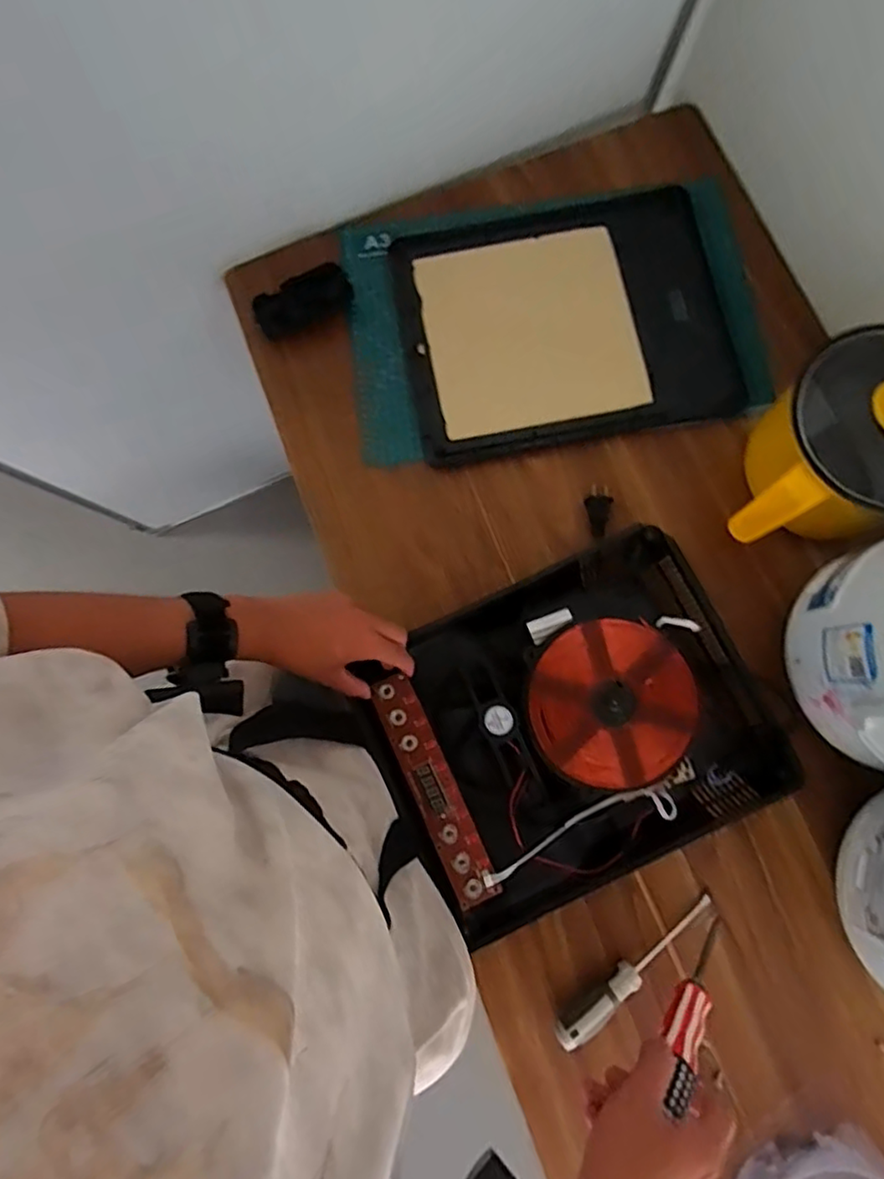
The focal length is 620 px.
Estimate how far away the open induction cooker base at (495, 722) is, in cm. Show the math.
Edges: (402, 817), (737, 652)
Actual span: about 34.7 cm
Span in pixels = sqrt((737 - 402)^2 + (817 - 652)^2) = 373 px
Depth = focal length * actual span / span in pixels = 620 * 34.7 / 373 = 57.7 cm
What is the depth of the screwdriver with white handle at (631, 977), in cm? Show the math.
Edges: (559, 1043), (709, 894)
Actual span: about 18.9 cm
Span in pixels = sqrt((709 - 559)^2 + (1043 - 894)^2) = 211 px
Depth = focal length * actual span / span in pixels = 620 * 18.9 / 211 = 55.5 cm
